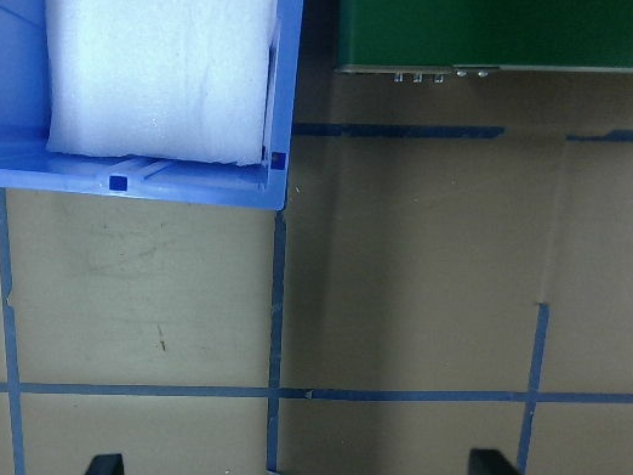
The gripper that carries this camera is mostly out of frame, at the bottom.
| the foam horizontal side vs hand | Left. |
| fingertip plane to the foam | 28.2 cm. |
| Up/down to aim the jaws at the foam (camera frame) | Up. |
